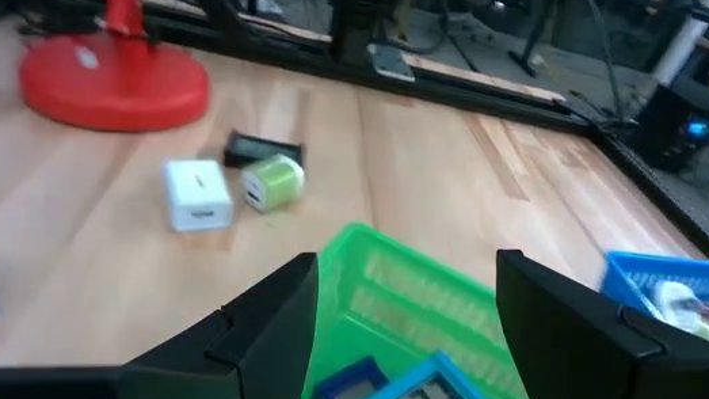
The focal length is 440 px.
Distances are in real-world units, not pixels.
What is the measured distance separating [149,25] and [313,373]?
361mm

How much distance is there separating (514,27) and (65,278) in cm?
489.7

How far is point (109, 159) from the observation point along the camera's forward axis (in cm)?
32.6

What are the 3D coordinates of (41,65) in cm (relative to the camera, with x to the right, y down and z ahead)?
(-24.7, -10.6, 35.8)

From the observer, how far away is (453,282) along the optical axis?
0.228m

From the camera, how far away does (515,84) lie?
2.344 feet

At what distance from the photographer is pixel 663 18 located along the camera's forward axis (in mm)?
4356

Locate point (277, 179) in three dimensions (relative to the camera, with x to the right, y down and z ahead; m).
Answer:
(-0.054, -0.014, 0.312)

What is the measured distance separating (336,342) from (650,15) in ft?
18.111

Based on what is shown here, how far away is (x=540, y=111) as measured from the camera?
24.13 inches

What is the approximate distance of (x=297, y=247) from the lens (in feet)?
0.984

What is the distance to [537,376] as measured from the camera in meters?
0.084

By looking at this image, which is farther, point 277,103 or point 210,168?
point 277,103

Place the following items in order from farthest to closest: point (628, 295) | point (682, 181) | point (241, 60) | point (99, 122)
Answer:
point (682, 181), point (241, 60), point (99, 122), point (628, 295)

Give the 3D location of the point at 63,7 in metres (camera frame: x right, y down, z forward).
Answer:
(-0.314, -0.207, 0.487)

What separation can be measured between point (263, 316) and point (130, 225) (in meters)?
0.240

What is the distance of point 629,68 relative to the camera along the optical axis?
4641 millimetres

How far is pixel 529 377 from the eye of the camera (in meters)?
0.087

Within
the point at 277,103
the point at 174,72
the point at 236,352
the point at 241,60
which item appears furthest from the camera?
the point at 241,60

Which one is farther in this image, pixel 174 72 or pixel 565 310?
pixel 174 72

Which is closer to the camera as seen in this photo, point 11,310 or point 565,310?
point 565,310

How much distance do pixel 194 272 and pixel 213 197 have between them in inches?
1.92

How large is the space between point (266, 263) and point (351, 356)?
0.081 metres
